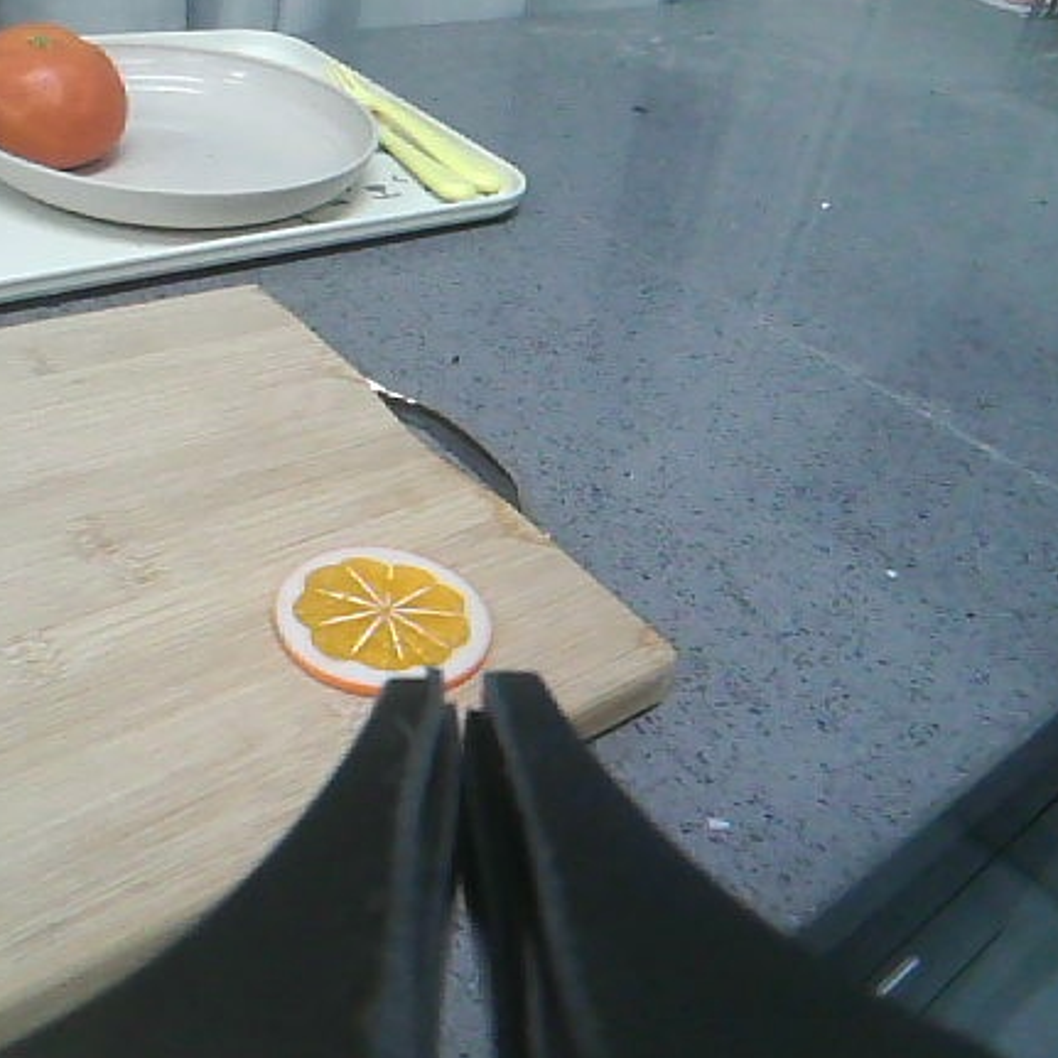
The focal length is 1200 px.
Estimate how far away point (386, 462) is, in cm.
38.7
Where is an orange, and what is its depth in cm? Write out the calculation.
Position in the image: (364, 614)
Edges: (276, 621), (489, 621)
Span in pixels = 489 - 276 = 213 px
Actual span ≈ 5.8 cm
Depth = focal length · actual span / span in pixels = 1200 · 5.8 / 213 = 32.7 cm
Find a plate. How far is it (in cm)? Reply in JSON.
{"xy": [239, 141], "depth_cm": 63.2}
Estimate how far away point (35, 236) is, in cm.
50.9
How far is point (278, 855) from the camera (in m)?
0.085
